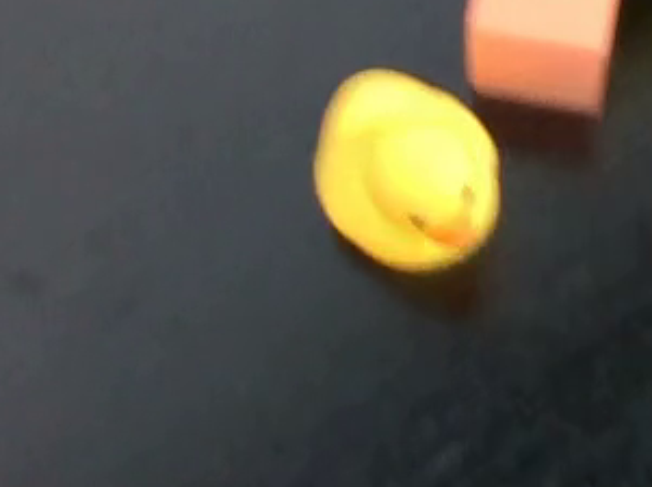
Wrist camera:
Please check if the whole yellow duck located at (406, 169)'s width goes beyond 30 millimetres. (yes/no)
Yes.

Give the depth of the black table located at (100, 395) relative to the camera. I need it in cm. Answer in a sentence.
Along the camera's viewing axis, the black table located at (100, 395) is 33.2 centimetres out.

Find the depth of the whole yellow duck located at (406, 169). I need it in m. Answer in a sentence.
The whole yellow duck located at (406, 169) is at a depth of 0.321 metres.

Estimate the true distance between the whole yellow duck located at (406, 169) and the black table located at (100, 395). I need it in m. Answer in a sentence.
Going straight from the whole yellow duck located at (406, 169) to the black table located at (100, 395) covers 0.096 metres.

